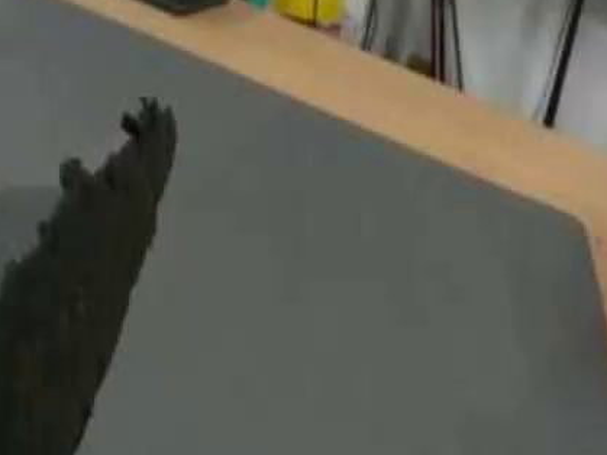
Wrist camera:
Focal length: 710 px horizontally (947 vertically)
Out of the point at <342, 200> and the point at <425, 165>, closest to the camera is the point at <342, 200>.
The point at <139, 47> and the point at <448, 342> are 34.1 cm apart.
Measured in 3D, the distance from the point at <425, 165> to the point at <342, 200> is 11.7 cm.
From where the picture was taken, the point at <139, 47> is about 61.5 cm away.
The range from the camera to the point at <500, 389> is 39.9 cm.
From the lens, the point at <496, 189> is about 60.6 cm away.
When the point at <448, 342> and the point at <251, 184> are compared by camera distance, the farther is the point at <251, 184>.
